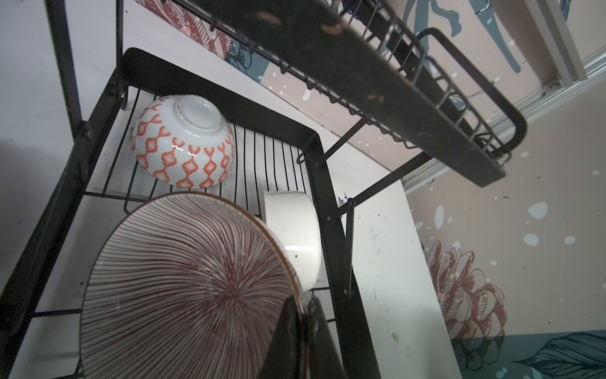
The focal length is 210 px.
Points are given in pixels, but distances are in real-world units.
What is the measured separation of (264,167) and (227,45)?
0.293m

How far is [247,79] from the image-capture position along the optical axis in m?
0.467

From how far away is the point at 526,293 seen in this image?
1.390ft

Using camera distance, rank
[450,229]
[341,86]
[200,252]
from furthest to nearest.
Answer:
[450,229], [200,252], [341,86]

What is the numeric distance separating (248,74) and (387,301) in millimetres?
539

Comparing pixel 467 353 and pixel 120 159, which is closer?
pixel 120 159

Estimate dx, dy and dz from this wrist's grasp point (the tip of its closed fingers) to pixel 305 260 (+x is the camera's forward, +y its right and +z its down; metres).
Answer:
(0.103, 0.004, 0.014)

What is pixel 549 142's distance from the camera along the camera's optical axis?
475mm

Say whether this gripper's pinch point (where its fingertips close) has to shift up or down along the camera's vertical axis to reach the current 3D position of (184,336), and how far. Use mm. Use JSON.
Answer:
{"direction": "down", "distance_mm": 31}

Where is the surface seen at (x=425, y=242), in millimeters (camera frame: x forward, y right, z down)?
(631, 366, 156)

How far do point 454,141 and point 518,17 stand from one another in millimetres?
530

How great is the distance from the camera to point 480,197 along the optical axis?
1.808 ft

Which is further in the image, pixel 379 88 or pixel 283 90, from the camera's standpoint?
pixel 283 90

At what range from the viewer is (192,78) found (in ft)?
0.882

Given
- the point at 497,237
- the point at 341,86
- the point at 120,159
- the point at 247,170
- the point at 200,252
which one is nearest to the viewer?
the point at 341,86

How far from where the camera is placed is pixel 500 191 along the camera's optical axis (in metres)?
0.520

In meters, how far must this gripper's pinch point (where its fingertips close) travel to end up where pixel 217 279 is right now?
0.065

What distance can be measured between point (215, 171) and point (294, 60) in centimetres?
21.2

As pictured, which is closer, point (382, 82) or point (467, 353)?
point (382, 82)

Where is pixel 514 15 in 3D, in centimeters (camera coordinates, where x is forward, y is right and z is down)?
(40.9, 40.9, -30.9)

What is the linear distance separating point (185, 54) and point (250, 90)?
12.8cm

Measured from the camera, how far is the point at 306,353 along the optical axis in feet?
0.237

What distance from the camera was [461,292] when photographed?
0.514 metres

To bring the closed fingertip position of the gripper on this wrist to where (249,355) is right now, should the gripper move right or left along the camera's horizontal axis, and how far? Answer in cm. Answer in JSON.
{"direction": "left", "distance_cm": 2.8}

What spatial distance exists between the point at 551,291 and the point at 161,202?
25.05 inches

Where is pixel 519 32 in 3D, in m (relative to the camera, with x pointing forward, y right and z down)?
(0.428, 0.439, -0.290)

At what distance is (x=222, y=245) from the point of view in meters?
0.127
